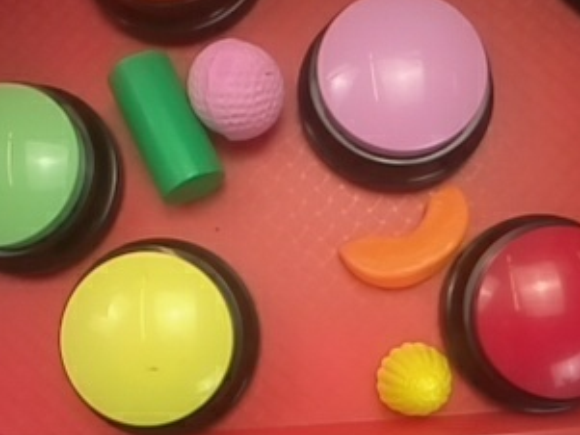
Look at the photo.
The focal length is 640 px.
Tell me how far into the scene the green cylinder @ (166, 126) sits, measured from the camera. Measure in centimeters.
It's 26.1 cm away.
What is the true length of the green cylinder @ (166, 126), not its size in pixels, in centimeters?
It measures roughly 6.5 cm.
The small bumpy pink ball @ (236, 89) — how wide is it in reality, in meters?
Probably around 0.040 m.
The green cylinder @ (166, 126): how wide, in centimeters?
I'd say 2.7 cm.
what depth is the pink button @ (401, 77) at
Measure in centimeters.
I'd estimate 26.0 cm.
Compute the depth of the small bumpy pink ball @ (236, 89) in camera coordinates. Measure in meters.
Approximately 0.256 m.
